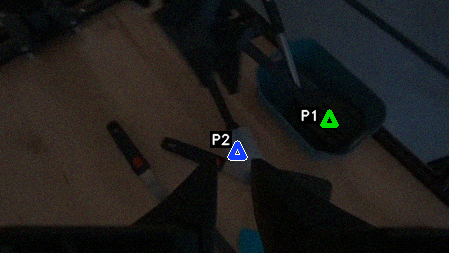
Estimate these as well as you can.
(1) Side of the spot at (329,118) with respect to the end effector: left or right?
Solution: Right.
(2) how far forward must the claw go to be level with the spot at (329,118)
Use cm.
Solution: Approximately 35.9cm.
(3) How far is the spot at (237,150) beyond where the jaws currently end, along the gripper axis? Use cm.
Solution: Approximately 34.1cm.
